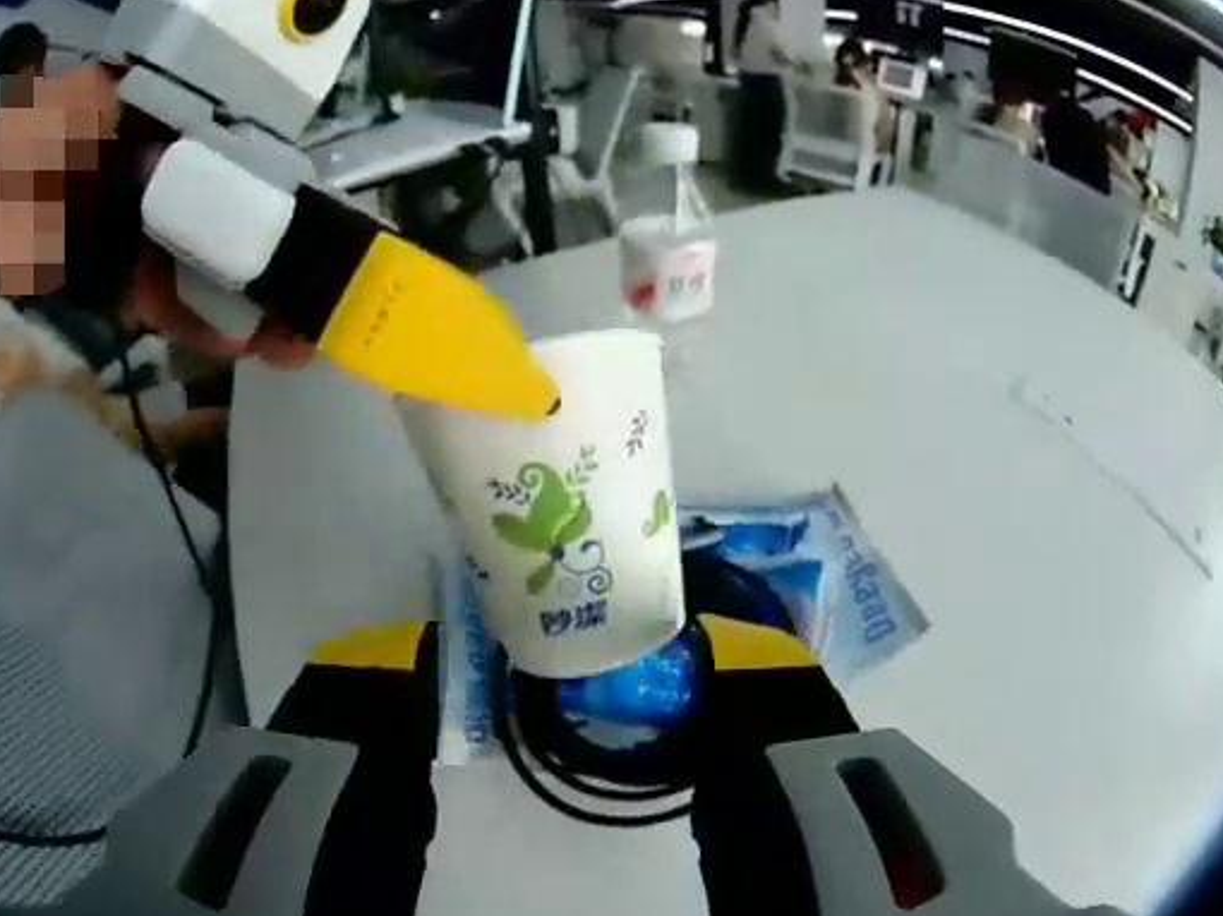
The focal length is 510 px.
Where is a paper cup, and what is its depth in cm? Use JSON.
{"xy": [562, 504], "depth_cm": 11.0}
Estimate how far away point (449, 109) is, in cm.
54.4
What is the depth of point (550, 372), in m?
0.105
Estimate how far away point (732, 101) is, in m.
3.155
